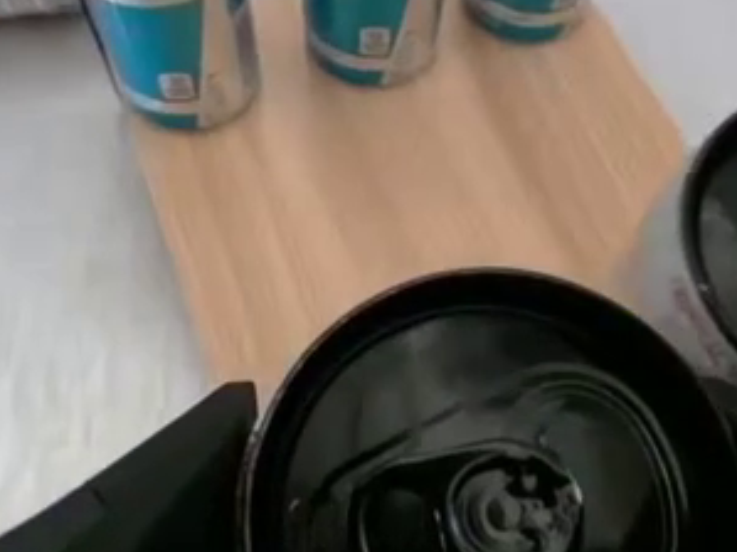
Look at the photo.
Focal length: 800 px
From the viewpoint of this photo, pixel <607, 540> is 0.09 meters away.
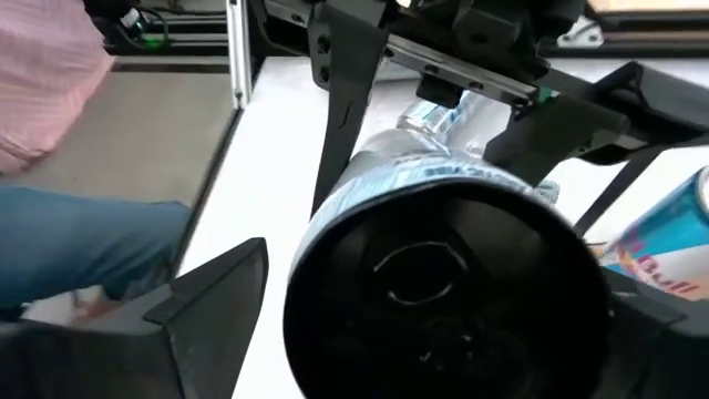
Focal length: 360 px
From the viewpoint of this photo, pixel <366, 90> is 0.15 meters away.
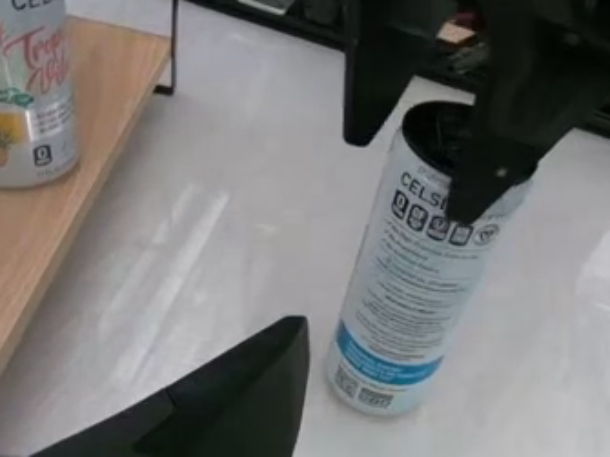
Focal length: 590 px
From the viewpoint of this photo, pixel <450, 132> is 0.22 meters away.
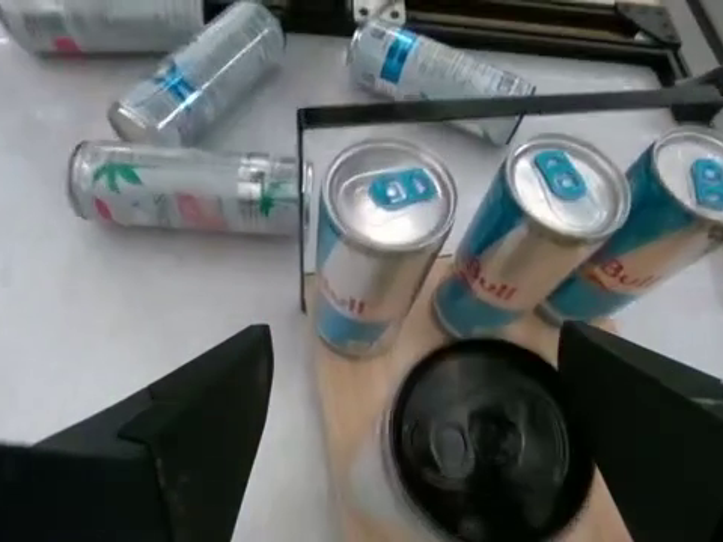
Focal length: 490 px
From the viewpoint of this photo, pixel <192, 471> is 0.07 meters away.
